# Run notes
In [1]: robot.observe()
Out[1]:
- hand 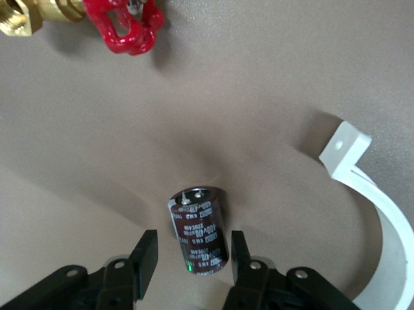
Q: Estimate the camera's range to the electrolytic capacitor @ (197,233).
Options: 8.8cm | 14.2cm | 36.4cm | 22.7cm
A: 14.2cm
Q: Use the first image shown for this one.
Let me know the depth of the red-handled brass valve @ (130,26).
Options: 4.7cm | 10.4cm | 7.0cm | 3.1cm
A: 10.4cm
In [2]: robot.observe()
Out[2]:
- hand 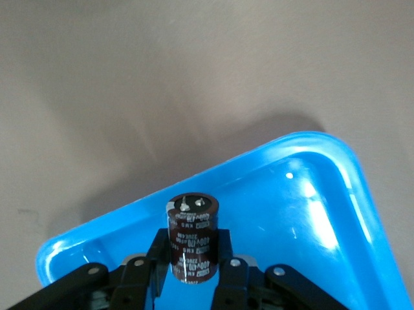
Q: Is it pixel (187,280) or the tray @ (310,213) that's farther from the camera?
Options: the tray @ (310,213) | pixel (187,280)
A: the tray @ (310,213)
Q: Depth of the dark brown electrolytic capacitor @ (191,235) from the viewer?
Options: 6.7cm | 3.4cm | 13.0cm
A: 13.0cm
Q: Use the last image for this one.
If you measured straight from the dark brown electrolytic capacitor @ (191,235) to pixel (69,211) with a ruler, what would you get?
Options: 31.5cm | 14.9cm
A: 14.9cm
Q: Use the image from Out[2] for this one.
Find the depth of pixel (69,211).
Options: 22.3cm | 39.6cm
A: 22.3cm
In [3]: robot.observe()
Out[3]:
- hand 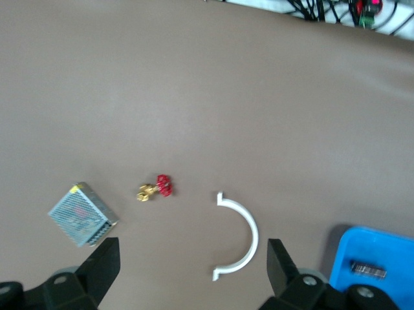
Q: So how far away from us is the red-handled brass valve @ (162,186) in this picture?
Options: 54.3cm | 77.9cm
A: 54.3cm
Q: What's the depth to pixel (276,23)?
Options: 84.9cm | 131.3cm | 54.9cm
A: 54.9cm
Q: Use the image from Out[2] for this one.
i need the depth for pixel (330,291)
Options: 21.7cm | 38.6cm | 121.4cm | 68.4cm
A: 21.7cm
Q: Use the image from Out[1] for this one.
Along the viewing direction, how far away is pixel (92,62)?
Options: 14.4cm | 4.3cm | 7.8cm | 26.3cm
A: 14.4cm
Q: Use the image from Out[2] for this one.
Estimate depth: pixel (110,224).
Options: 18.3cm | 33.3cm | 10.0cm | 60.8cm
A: 18.3cm
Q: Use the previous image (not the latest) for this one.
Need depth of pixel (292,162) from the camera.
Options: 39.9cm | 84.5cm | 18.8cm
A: 18.8cm
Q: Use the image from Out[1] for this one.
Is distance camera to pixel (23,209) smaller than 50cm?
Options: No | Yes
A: Yes
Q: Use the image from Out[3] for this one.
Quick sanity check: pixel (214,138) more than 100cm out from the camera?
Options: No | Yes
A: No
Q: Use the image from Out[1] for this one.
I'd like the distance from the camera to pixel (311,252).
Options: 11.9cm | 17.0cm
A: 17.0cm
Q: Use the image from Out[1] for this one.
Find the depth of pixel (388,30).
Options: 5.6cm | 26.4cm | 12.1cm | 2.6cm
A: 12.1cm
